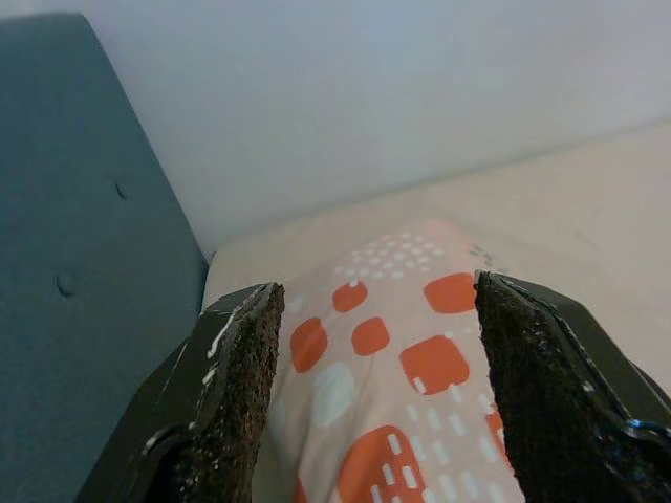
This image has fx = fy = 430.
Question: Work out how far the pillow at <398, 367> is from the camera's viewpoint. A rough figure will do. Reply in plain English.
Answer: Relative to the camera, the pillow at <398, 367> sits at a depth of 373 millimetres.

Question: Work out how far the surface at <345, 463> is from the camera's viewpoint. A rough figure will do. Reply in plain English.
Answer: Relative to the camera, the surface at <345, 463> sits at a depth of 328 millimetres.

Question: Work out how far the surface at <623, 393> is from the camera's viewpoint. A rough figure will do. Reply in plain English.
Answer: Relative to the camera, the surface at <623, 393> sits at a depth of 61 millimetres.

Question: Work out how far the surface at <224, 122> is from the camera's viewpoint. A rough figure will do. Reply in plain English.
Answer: Relative to the camera, the surface at <224, 122> sits at a depth of 774 millimetres.

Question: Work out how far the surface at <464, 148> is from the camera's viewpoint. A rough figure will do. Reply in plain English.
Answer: Relative to the camera, the surface at <464, 148> sits at a depth of 904 millimetres.

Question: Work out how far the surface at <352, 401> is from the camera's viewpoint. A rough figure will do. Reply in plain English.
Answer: Relative to the camera, the surface at <352, 401> sits at a depth of 363 millimetres.

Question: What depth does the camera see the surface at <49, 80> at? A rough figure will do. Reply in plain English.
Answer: In this image, the depth of the surface at <49, 80> is roughly 471 millimetres.

